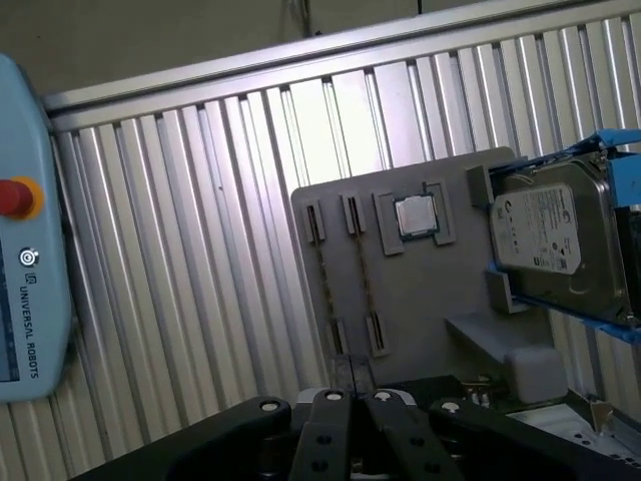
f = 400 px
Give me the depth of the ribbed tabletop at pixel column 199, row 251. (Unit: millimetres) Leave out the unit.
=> 368
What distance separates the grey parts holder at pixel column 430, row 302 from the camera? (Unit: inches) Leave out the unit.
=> 14.3
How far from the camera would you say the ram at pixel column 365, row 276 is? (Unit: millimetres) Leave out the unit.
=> 359
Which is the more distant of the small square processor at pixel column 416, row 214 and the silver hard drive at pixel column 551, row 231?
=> small square processor
